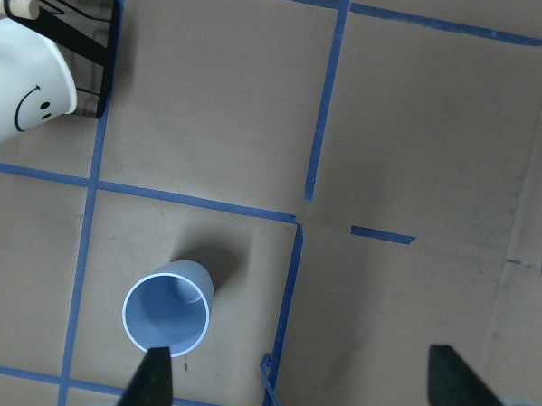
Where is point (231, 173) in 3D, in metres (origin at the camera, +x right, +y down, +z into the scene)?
(-0.045, -0.033, 0.467)

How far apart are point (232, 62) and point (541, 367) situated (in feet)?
1.636

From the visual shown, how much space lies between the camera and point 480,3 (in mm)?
447

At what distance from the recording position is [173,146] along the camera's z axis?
18.28 inches

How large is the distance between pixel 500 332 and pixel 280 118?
35.4cm

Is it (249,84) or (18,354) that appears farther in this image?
(18,354)

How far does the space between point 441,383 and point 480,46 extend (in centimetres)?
42.8

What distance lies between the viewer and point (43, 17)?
30.8 cm

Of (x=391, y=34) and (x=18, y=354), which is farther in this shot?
(x=18, y=354)

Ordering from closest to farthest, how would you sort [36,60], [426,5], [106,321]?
1. [36,60]
2. [426,5]
3. [106,321]

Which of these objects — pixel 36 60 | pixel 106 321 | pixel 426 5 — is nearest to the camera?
pixel 36 60

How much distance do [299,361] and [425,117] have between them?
0.313 metres

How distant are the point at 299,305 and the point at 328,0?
0.339m

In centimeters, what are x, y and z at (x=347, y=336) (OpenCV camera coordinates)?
(8.8, 15.5, 48.6)

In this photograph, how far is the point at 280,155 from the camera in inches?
18.30

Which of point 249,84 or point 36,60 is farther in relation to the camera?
point 249,84

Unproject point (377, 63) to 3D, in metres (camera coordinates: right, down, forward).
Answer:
(0.116, -0.152, 0.454)

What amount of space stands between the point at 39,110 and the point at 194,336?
247mm

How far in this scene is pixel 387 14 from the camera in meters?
0.449

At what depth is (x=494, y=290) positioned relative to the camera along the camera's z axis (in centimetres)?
48.0

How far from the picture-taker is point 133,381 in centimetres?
12.1

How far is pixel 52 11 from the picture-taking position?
0.447m

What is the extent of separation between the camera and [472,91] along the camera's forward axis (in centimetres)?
45.7
